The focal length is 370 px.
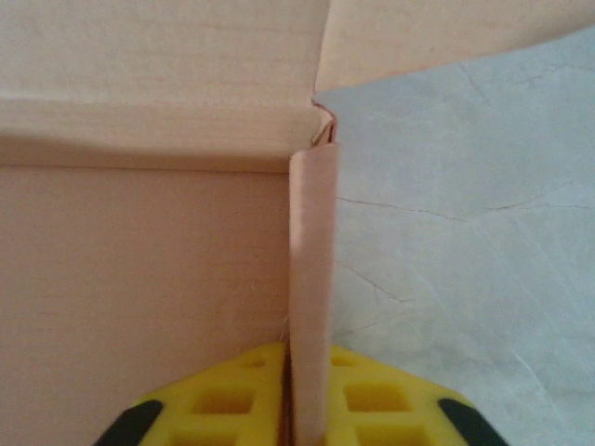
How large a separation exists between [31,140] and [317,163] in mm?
77

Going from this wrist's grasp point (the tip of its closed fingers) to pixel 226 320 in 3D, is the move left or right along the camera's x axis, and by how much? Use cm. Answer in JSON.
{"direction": "left", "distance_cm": 2.0}

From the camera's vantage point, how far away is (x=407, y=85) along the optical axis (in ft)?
0.326

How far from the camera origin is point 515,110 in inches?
4.05

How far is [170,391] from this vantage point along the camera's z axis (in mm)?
67

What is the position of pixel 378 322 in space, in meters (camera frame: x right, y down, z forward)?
(0.023, 0.027, 0.099)

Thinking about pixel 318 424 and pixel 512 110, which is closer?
pixel 318 424

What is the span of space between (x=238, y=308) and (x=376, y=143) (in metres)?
0.058

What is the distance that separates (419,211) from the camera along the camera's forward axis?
0.329 feet

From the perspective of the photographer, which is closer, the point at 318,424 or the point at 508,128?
the point at 318,424

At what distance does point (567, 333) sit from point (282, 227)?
0.089 m

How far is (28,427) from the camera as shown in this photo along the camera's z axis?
3.80 inches

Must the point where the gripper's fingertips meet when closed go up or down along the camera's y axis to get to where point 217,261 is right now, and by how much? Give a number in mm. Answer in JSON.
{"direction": "up", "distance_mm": 25}

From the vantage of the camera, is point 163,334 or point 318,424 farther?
point 163,334

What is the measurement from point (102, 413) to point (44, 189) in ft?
0.205

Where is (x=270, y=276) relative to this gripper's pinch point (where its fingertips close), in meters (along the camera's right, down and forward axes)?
(-0.008, -0.021, 0.007)

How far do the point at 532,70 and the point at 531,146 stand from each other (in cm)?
2.2

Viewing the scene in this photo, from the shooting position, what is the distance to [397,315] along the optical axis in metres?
0.100

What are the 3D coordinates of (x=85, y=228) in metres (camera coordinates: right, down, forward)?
(-0.056, 0.001, 0.097)

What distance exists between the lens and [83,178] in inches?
3.83

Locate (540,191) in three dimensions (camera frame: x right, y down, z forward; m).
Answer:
(0.071, -0.009, 0.104)

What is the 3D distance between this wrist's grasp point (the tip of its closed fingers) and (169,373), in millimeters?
36

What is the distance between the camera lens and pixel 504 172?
0.337ft

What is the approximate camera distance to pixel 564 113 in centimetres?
10.4

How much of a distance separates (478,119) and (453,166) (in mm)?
15
